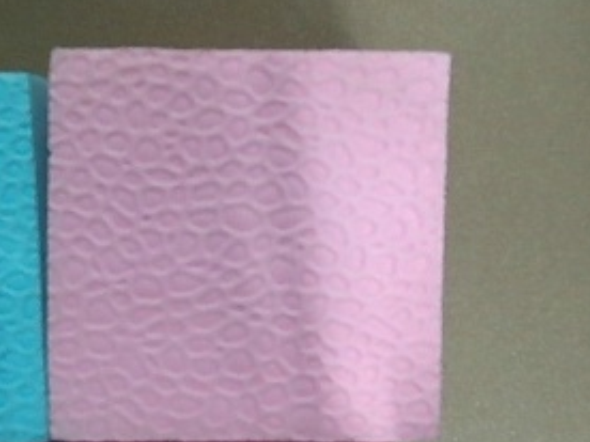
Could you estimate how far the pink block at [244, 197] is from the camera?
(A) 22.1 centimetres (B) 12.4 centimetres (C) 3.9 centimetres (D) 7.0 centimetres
(B)
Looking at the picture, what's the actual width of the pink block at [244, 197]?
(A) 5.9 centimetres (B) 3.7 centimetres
(A)
